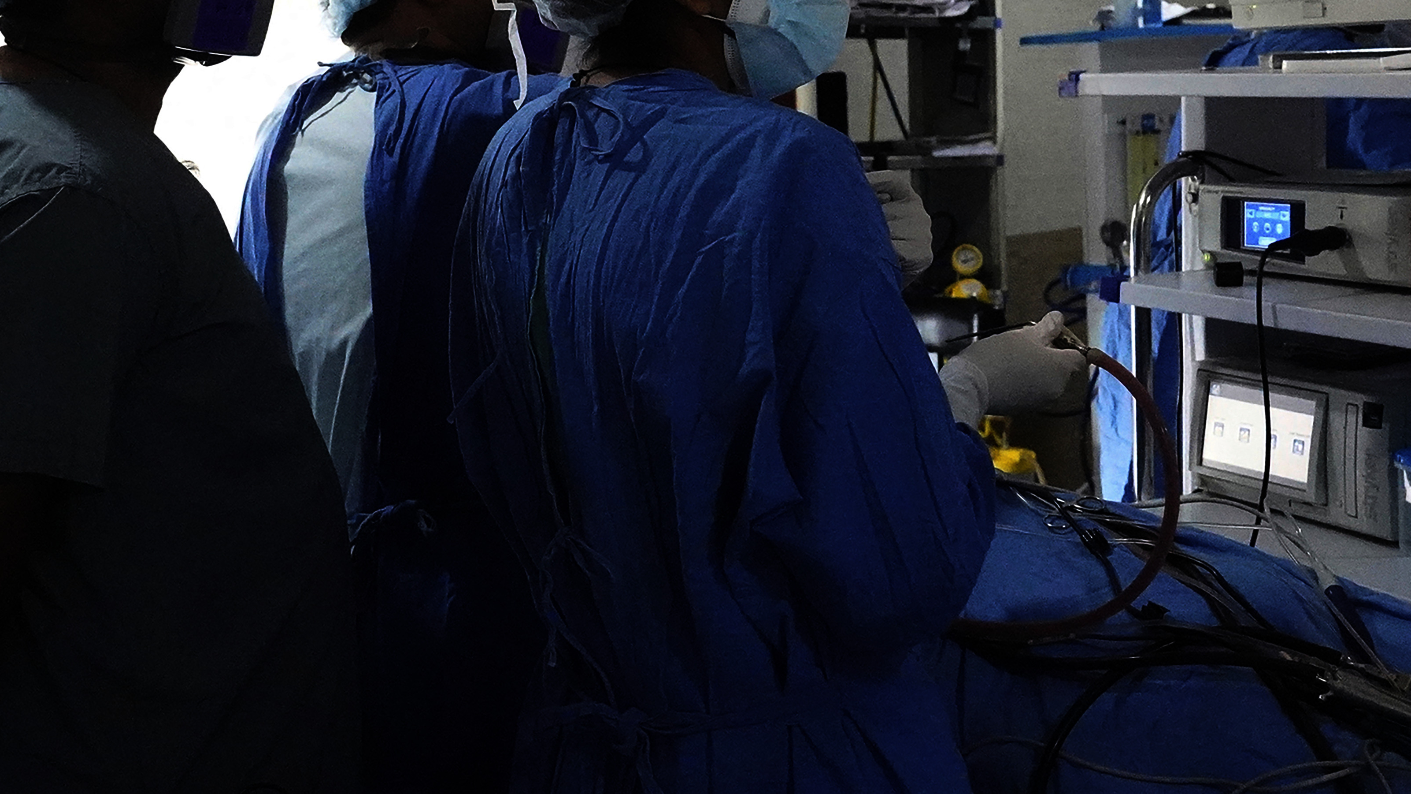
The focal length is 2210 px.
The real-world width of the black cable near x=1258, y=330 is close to 0.01 meters.
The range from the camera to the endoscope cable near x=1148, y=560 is 2.27 meters.
